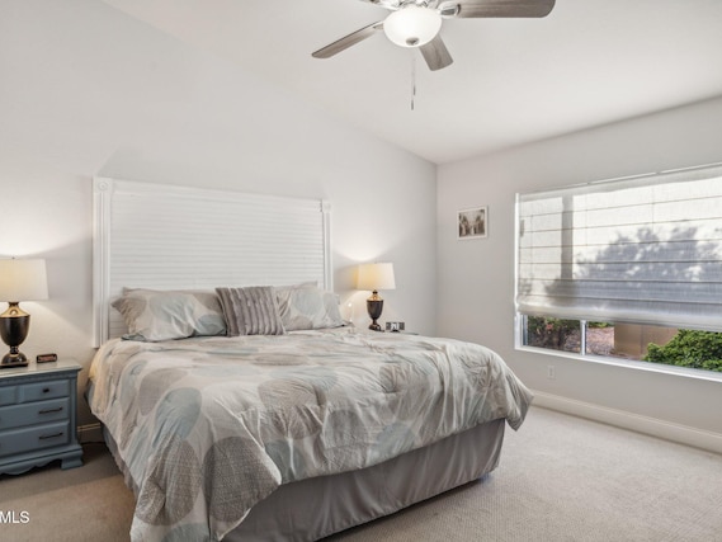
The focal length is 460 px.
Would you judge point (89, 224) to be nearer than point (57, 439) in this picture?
No

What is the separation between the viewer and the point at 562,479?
2.71m

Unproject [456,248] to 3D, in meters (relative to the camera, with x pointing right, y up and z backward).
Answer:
(1.02, 0.25, -5.04)

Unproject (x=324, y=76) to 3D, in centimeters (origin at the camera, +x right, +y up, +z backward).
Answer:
(-31, 160, -382)

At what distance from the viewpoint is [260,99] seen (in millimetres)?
4040

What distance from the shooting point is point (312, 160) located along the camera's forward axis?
436cm

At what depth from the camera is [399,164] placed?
4.98 m

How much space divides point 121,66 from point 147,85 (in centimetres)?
21

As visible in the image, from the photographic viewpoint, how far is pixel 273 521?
181 centimetres

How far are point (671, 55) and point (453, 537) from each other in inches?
117

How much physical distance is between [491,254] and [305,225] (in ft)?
6.16

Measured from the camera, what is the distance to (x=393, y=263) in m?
4.94

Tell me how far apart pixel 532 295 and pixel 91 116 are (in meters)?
3.89

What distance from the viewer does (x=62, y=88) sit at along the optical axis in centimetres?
313

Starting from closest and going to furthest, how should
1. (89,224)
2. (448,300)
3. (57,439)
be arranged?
(57,439) → (89,224) → (448,300)

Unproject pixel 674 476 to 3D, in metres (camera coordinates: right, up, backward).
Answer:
(1.83, -1.21, -2.79)

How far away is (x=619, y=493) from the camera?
2.56 metres

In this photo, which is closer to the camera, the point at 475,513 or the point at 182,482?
the point at 182,482

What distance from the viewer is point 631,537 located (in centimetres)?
213

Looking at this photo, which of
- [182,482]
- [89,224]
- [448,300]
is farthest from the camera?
[448,300]

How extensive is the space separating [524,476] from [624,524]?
584mm

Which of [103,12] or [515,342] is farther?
[515,342]

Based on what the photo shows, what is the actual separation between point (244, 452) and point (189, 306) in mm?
1822
